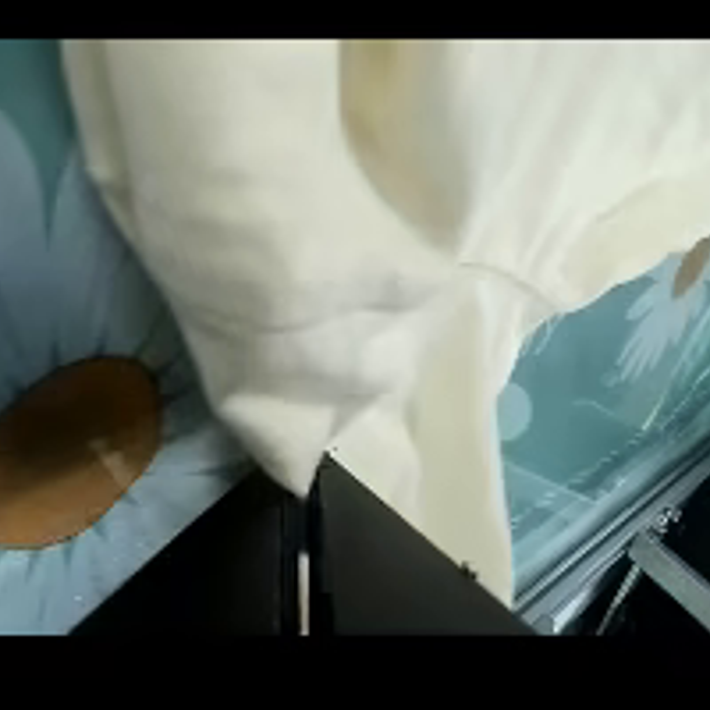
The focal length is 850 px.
Q1. Please report the distance between the lens and pixel (147,150). Give it in mm. A rough figure will do. Return JSON.
A1. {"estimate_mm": 117}

Q2. Measured from the camera, is pixel (55,505) farther than pixel (58,172)? Return JSON.
A2. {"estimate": true}

Q3. checking depth order, pixel (683,257) or pixel (647,509) nearer the camera? Return JSON.
A3. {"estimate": "pixel (683,257)"}

Q4. Estimate the real-world distance between pixel (647,282) and pixel (647,509). Give it in mm. A rough figure will do. Return JSON.
A4. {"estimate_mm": 258}

Q5. Tell me the distance from the camera to pixel (647,282). Give it in mm. A rough figure will do. Return JSON.
A5. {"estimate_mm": 346}

Q6. what's the real distance pixel (143,424) to pixel (683,257)
Give it in mm. A rough figure will do. Return JSON.
A6. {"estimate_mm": 278}

Q7. What's the depth of pixel (143,424) in this frame in mm? A rough figure will do. Return JSON.
A7. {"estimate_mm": 155}

